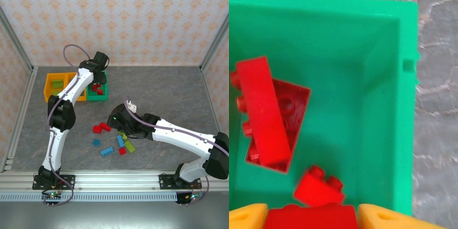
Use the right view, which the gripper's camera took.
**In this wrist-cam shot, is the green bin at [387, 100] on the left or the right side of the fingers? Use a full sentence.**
From the hand's current position, the green bin at [387, 100] is to the right.

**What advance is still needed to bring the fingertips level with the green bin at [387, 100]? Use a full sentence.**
Measured along the approach axis, the fingertips are short of the green bin at [387, 100] by 6.4 centimetres.

